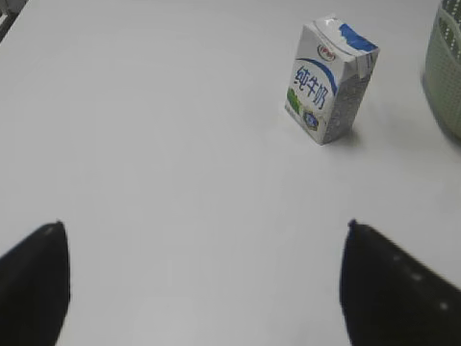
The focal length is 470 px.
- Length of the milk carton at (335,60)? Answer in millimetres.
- about 113mm
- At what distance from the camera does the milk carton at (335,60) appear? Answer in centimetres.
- about 42.1cm
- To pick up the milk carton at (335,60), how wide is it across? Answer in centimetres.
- about 7.2cm
